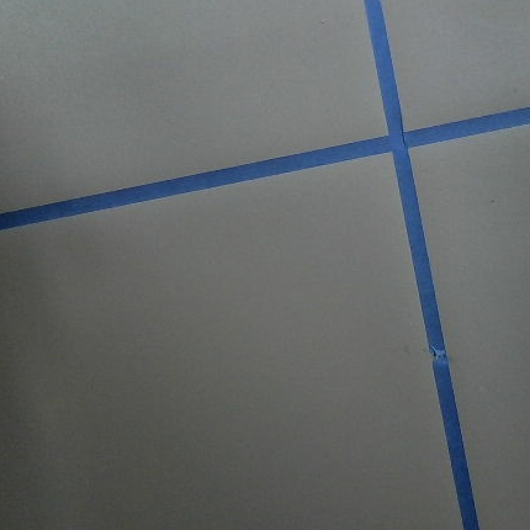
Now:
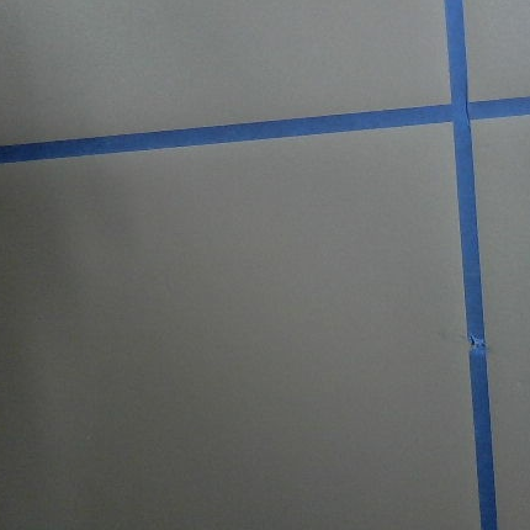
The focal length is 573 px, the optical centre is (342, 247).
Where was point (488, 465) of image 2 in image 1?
[463, 467]
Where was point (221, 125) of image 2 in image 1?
[178, 177]
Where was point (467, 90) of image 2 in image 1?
[402, 121]
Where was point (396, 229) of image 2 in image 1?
[351, 256]
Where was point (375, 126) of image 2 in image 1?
[320, 163]
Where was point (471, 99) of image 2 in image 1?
[406, 129]
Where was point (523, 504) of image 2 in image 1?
[500, 501]
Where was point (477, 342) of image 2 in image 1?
[438, 353]
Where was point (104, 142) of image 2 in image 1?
[71, 204]
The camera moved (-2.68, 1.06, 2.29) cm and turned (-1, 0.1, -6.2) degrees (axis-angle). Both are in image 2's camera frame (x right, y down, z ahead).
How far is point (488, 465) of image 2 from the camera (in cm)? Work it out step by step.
Match in image 1: (463, 467)
Lens distortion: small
With the camera's turn undone = (463, 467) rotated by (1, -0.1, 6.2) degrees = (437, 467)
Parallax in x = 437 - 488 = -51 px
Pixels from centre = 437 - 342 = 95 px
Depth = (focal length × move right - pixels from centre × move ahead) / parallax = (573 × (-2.68) - 95 × 2.29) / (-51) = (-1535.64 - 217.55) / (-51) = -1753.19 / (-51) = 34.4 cm
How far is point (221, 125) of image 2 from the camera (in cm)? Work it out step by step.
Match in image 1: (178, 177)
Lens distortion: small
With the camera's turn undone = (178, 177) rotated by (1, -0.1, 6.2) degrees = (186, 149)
Parallax in x = 186 - 221 = -35 px
Pixels from centre = 186 - 342 = -156 px
Depth = (focal length × move right - pixels from centre × move ahead) / parallax = (573 × (-2.68) - (-156) × 2.29) / (-35) = (-1535.64 - (-357.24)) / (-35) = -1178.4 / (-35) = 33.7 cm
